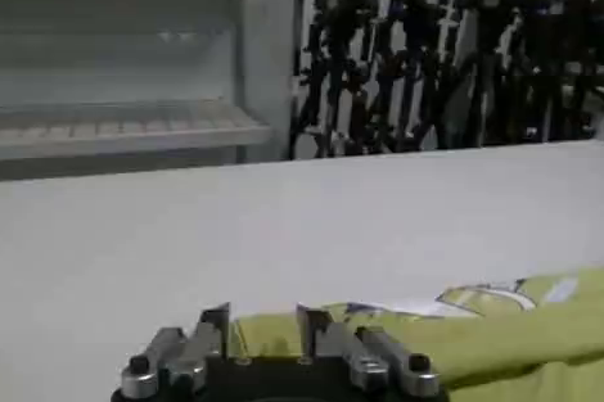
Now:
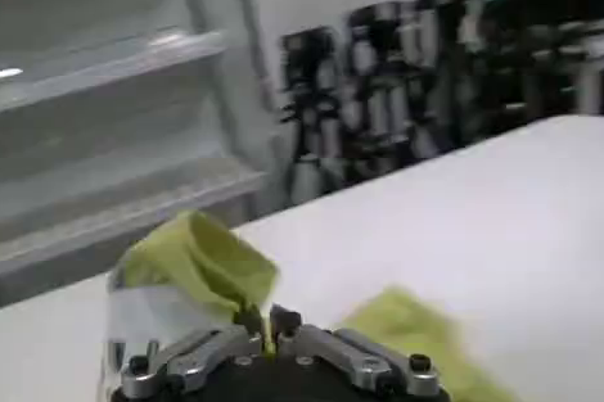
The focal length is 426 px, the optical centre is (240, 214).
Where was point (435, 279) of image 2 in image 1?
[467, 264]
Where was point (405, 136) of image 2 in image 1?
[412, 134]
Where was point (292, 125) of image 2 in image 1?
[307, 89]
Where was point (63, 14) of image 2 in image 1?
out of view
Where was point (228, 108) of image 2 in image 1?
[244, 53]
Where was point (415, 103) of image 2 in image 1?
[430, 103]
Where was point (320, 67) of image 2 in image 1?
[355, 34]
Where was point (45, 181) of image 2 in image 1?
[28, 78]
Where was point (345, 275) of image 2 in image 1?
[363, 238]
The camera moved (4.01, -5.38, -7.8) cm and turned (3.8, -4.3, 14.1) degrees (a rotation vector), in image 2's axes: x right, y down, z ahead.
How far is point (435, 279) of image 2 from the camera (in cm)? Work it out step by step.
Same point in image 1: (467, 264)
Lens distortion: small
Without the rotation = (467, 264) rotated by (-3.8, 4.3, -14.1) degrees = (520, 231)
Parallax in x = 520 − 435 = 85 px
Pixels from centre = 520 − 240 = 280 px
Depth = (focal length × move right − pixels from centre × move ahead) / parallax = (426 × 4.01 − 280 × (-7.8)) / 85 = (1708.26 − (-2184)) / 85 = 3892.26 / 85 = 45.8 cm
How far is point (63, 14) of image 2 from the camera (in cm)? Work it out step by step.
Same point in image 1: out of view, so can't triangulate
Estimated depth ≈ 128.8 cm
